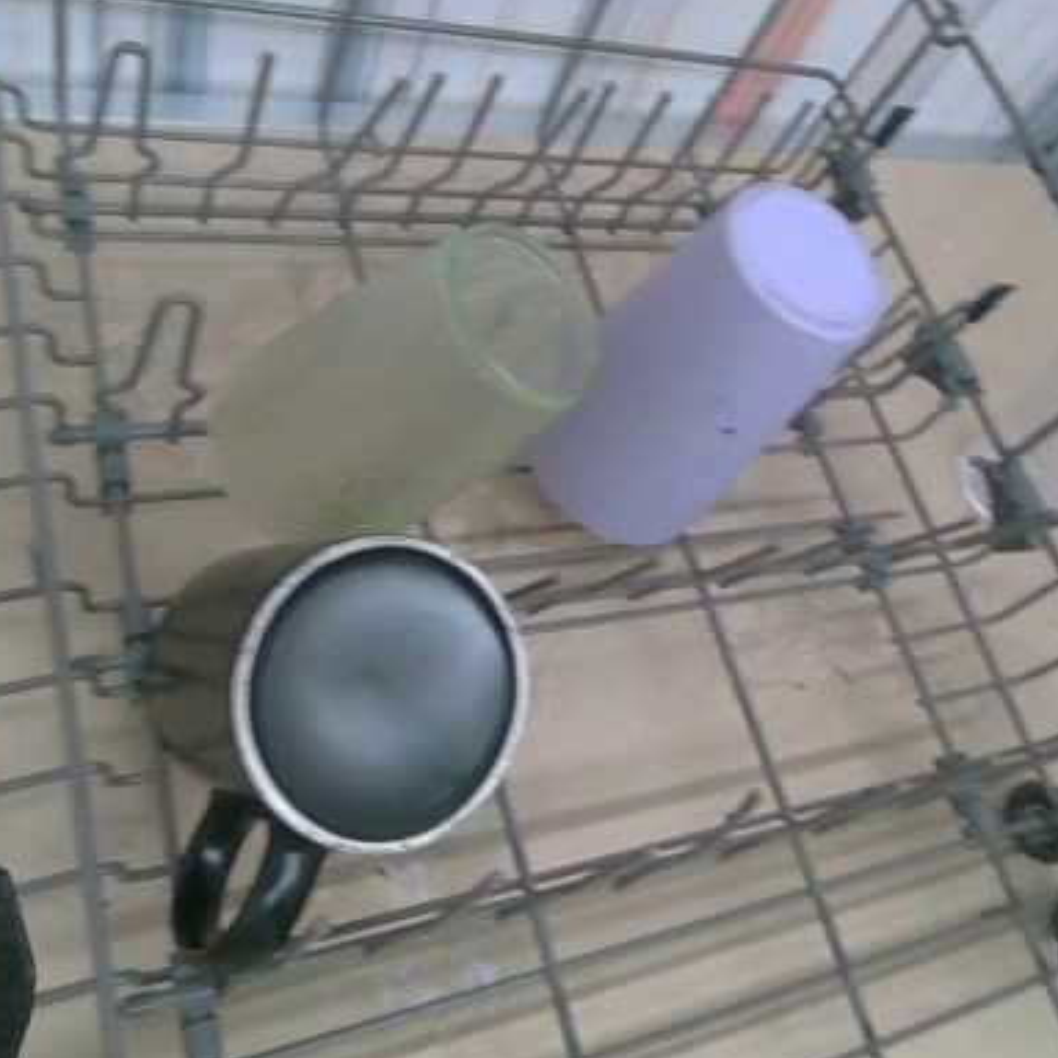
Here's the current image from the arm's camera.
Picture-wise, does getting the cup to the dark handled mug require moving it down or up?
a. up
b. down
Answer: b.
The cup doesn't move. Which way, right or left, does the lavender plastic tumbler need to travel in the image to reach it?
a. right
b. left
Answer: b.
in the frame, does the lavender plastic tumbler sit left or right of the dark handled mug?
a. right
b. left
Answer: a.
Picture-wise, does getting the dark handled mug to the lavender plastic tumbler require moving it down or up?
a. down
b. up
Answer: b.
